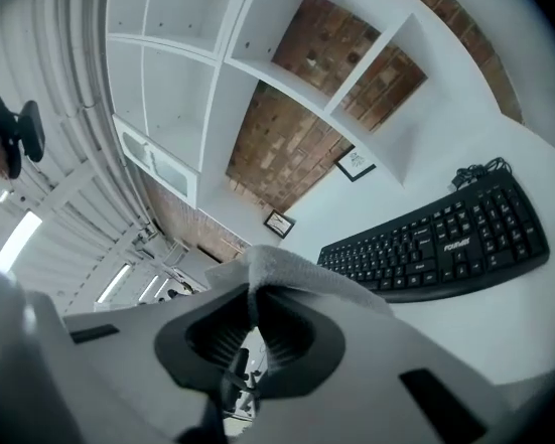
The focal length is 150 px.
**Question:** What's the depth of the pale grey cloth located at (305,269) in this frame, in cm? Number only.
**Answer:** 11.3

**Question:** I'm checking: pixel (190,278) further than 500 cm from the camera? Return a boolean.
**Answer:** False

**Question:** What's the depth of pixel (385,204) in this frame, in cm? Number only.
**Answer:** 34.5

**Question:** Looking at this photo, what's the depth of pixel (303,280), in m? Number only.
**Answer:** 0.110

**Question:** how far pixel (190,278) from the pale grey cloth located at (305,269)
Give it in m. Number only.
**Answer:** 2.775

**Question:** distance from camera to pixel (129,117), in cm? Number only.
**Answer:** 46.1

